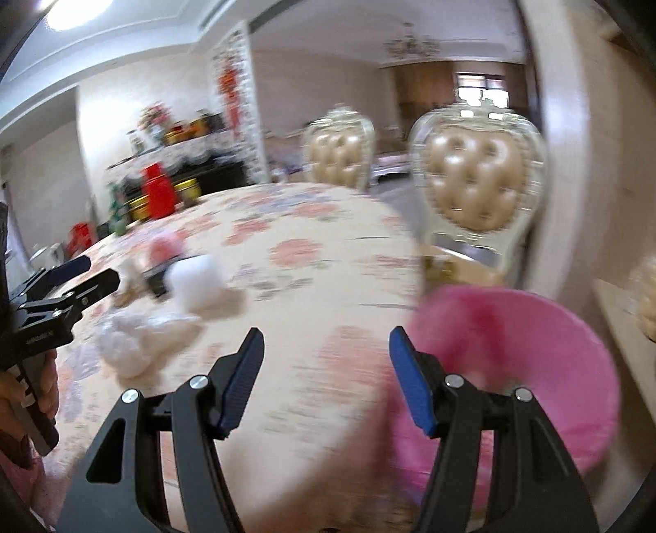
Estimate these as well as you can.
Camera distance of the pink bin seen at (533, 348) in cm? It may not be in the frame, in which case answer "skip".
Answer:
About 23.3 cm.
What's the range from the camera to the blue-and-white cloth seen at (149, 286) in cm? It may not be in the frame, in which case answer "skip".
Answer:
skip
Could you work out the distance between the spot at (238, 94) and the spot at (292, 283) in cm?
Answer:
About 281.9 cm.
